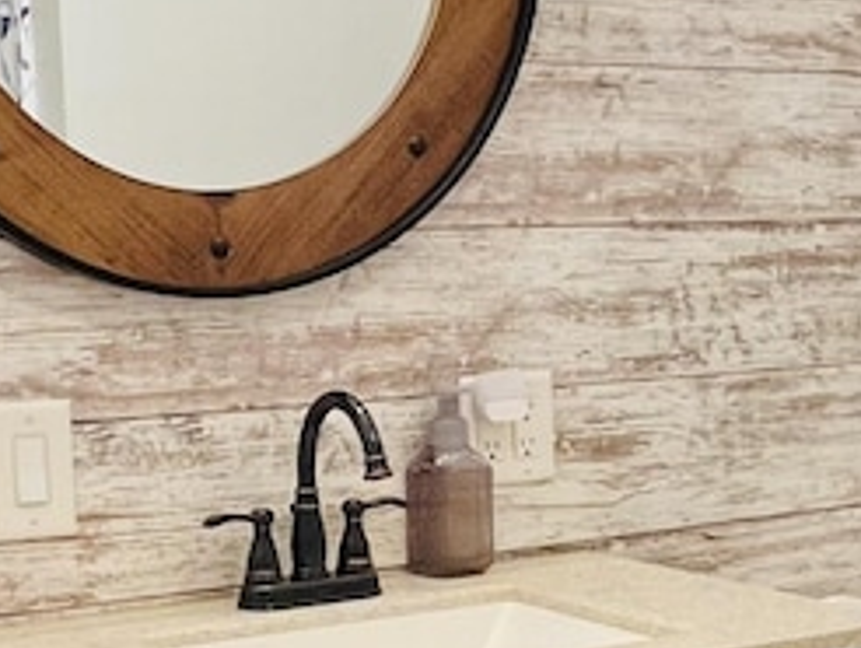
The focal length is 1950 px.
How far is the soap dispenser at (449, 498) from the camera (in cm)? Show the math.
Edges: (450, 395), (449, 579)
Real size ≈ 19.8 cm
Size in the image = √((450 − 449)² + (579 − 395)²) = 184 px
Distance = focal length × real size / size in the image = 1950 × 19.8 / 184 = 209.8 cm
